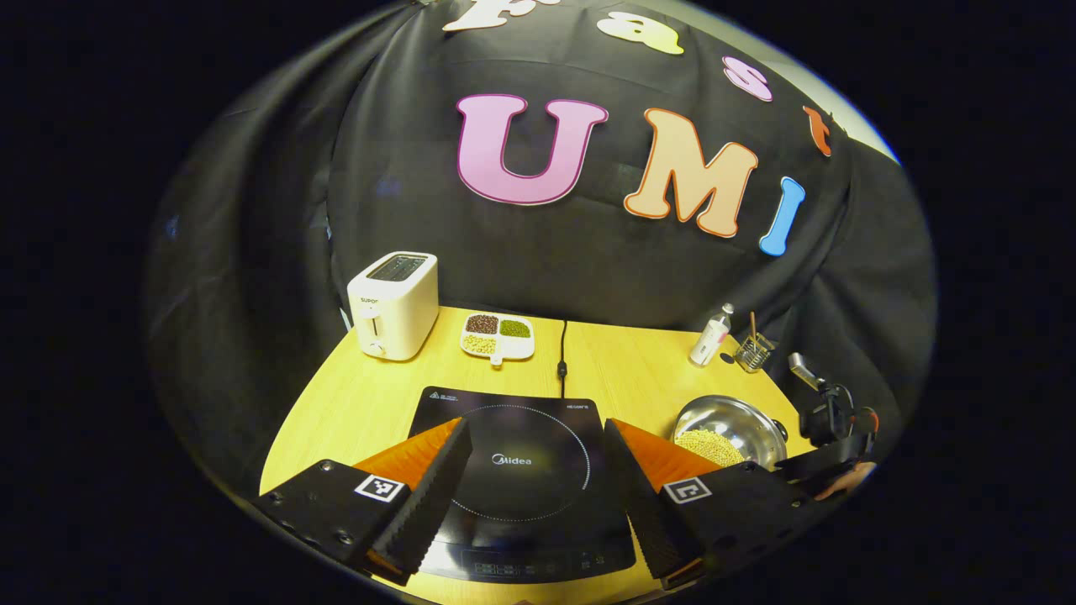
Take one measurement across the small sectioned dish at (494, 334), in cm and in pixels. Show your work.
True span ≈ 15.5 cm
Edges: (461, 335), (533, 344)
Span in pixels = √((533 - 461)² + (344 - 335)²) = 73 px
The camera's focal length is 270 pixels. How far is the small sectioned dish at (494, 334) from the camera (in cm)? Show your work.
Distance = focal length · true span / span in pixels = 270 · 15.5 / 73 = 57.3 cm
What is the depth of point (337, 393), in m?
0.34
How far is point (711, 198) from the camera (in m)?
0.49
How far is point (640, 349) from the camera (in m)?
0.61
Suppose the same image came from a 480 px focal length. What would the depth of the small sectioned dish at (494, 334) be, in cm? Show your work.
Distance = focal length · true span / span in pixels = 480 · 15.5 / 73 = 101.9 cm
